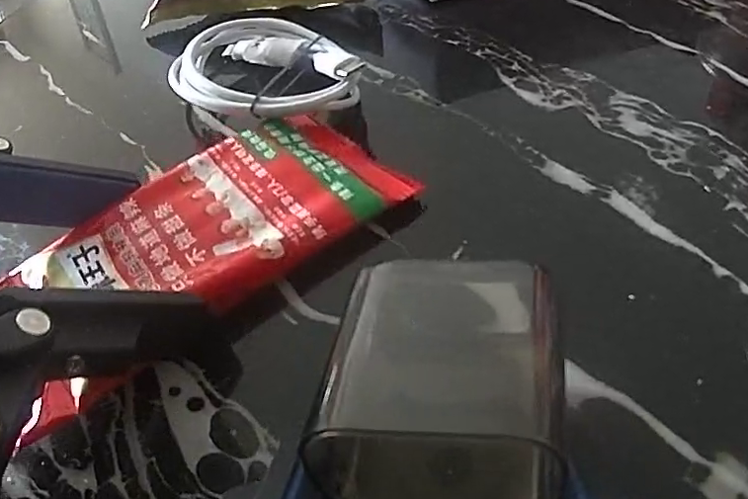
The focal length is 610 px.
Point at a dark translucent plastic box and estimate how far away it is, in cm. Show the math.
Position in the image: (449, 364)
Edge pixels: (320, 392), (562, 394)
Size in pixels = sqrt((562 - 320)^2 + (394 - 392)^2) = 242 px
Real size: about 4.2 cm
Depth = focal length * real size / size in pixels = 610 * 4.2 / 242 = 10.6 cm
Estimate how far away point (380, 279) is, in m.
0.122
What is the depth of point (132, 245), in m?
0.151
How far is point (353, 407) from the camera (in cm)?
9.9
